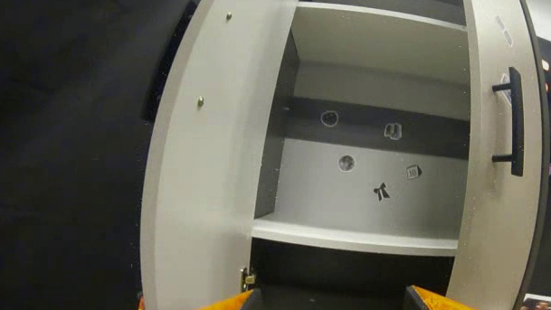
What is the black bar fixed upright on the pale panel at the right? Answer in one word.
Handle
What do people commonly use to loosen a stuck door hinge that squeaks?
Lubricating oil
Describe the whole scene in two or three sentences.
A pale grey cabinet stands open, showing shelf space with several small marks on its back panel. The area to the left is mostly black. Two orange and black gripper tips show at the bottom edge of the view.
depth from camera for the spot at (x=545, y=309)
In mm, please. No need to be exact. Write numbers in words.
Four hundred fifty-five millimetres.
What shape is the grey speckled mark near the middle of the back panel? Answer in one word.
Round
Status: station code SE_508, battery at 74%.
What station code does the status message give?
The station code is SE_508.
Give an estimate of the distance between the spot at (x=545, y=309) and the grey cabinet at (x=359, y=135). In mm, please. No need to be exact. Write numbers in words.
Eight hundred forty-three millimetres.
